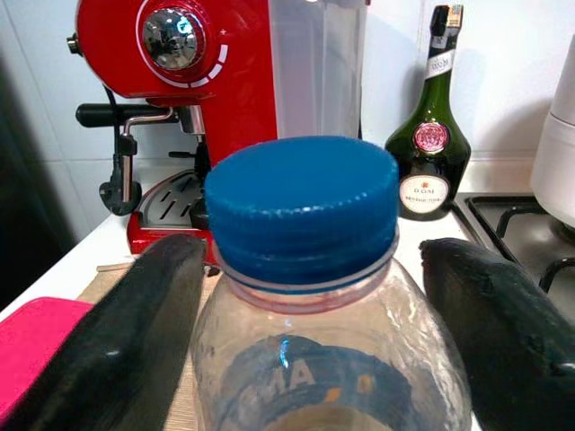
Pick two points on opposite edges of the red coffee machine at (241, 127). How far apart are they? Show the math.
True span: about 27.0 cm
Edges: (113, 127), (357, 127)
Span in the image = 357 - 113 = 244 px
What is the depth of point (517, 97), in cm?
46.5
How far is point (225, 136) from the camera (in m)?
0.317
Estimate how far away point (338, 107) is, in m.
0.318
